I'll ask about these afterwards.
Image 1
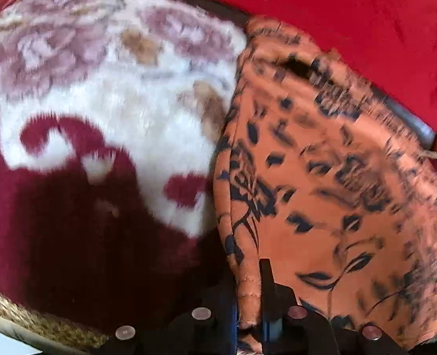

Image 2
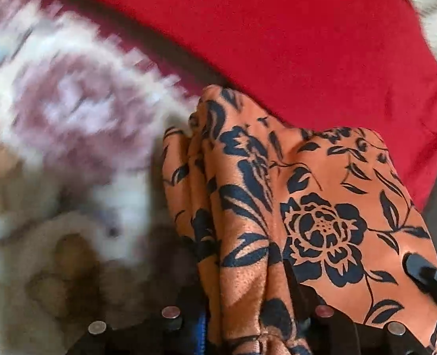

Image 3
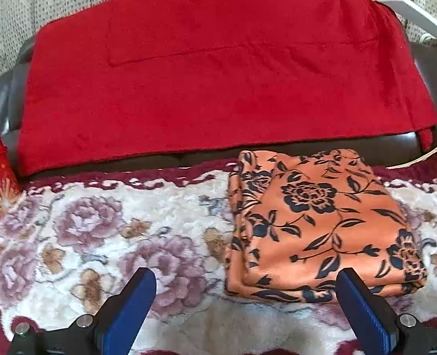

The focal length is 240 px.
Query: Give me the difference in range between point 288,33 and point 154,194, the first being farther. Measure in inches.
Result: 3.5 in
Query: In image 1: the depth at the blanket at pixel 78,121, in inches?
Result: 5.5 in
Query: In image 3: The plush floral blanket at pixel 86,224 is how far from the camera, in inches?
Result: 15.0 in
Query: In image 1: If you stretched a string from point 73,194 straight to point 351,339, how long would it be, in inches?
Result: 5.7 in
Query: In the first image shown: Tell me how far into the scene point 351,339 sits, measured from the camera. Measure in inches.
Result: 2.2 in
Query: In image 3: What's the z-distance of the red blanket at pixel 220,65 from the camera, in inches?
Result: 21.3 in
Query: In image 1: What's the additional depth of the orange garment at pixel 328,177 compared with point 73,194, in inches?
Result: 3.6 in
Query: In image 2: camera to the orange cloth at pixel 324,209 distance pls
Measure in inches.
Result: 6.2 in
